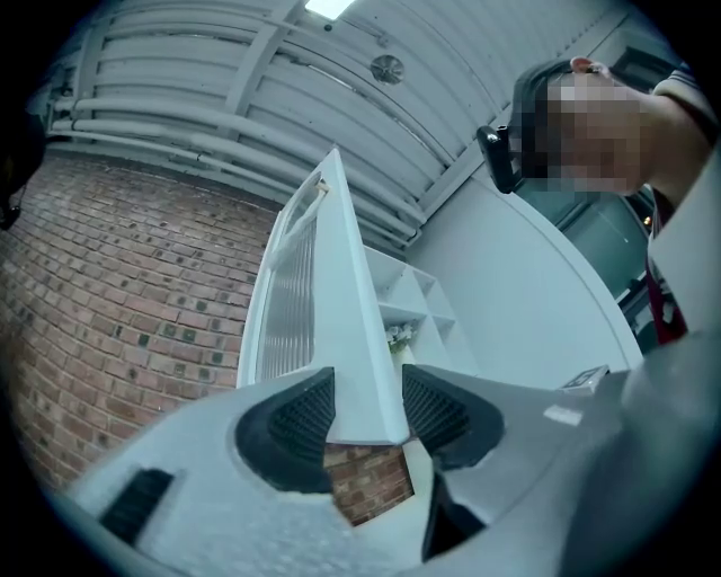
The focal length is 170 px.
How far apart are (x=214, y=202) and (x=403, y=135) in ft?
4.925

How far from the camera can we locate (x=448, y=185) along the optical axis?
4.483ft

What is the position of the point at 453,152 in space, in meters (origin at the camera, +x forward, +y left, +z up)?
(1.261, -0.853, 1.284)

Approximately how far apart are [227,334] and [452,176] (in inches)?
78.47

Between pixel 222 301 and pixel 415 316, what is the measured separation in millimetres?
796

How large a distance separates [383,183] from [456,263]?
100.0 centimetres

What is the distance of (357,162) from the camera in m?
1.280

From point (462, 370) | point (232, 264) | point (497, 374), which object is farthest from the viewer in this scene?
point (497, 374)

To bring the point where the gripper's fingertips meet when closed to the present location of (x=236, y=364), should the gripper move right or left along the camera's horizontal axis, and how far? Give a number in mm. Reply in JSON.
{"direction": "left", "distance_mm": 438}

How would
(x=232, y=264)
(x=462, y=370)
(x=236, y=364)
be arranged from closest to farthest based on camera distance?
1. (x=236, y=364)
2. (x=232, y=264)
3. (x=462, y=370)

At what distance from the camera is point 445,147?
1.220 m

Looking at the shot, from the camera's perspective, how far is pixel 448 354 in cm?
86.8

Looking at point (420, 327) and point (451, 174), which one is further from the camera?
point (451, 174)

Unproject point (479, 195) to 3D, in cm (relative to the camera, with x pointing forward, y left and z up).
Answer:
(122.2, -101.4, 80.5)

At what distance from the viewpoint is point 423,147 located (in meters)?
1.231

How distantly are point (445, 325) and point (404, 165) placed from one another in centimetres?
142.1

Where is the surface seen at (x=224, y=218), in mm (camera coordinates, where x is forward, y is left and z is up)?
(747, 769, 381)

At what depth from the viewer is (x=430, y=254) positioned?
1.573 metres

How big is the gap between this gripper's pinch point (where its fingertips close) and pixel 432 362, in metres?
0.678

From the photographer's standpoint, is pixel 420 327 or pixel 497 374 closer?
pixel 420 327

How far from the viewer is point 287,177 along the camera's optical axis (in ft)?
3.151

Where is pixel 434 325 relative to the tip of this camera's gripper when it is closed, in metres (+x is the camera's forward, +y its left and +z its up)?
(0.616, -0.309, -0.119)

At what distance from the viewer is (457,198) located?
4.614 feet

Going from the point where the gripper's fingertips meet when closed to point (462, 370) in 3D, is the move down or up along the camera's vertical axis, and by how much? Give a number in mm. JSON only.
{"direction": "down", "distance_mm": 393}

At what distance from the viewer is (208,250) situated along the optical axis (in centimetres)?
60.5

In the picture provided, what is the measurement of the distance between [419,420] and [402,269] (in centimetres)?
90.6

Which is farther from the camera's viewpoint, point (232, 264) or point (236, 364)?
point (232, 264)
